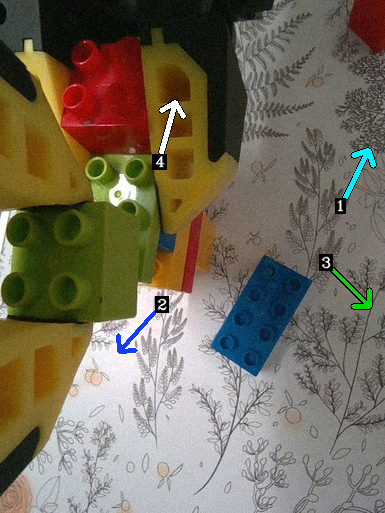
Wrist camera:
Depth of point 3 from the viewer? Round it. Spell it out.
Eighteen centimetres
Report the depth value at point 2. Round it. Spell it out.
Twenty-two centimetres
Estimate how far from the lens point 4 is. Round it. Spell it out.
Ten centimetres
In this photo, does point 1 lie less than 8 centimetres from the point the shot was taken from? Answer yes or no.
No
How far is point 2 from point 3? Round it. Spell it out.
Sixteen centimetres
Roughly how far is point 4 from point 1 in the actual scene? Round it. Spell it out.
Sixteen centimetres
